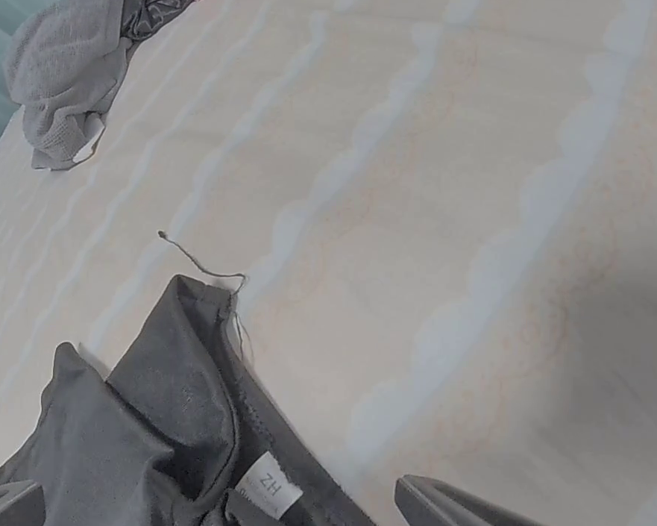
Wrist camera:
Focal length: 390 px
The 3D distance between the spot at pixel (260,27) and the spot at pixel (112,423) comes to 27 cm.
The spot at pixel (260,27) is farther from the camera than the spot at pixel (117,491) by 13 cm.
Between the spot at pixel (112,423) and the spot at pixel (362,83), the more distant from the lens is the spot at pixel (362,83).
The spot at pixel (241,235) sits 18 cm from the camera.
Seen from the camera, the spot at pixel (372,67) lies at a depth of 18 cm.
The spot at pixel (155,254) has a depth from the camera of 20 cm.
